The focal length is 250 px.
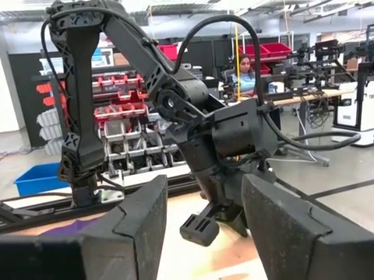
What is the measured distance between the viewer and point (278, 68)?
481.9cm

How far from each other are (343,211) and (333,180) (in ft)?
1.846

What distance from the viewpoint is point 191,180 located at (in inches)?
24.92

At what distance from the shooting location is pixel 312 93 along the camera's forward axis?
2.556 m

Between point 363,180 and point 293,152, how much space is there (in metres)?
0.820

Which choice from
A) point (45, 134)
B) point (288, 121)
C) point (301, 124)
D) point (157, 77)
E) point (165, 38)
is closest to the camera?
point (157, 77)

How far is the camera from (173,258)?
1.294 feet

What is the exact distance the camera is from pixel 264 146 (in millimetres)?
288

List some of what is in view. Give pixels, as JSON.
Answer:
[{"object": "person", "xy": [244, 74]}]

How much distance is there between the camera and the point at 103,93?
2.059 meters

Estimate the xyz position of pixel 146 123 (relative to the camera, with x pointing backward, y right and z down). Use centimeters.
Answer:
(-217.2, -35.6, -14.5)

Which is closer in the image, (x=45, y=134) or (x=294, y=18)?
(x=45, y=134)

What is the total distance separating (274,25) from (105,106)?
444.6 centimetres

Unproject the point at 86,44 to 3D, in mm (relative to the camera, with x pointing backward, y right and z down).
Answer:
(-417, -169, -161)

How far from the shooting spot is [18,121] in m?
4.910

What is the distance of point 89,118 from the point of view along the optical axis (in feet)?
1.601

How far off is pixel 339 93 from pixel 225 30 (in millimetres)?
2989

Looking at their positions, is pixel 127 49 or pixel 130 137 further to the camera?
pixel 130 137
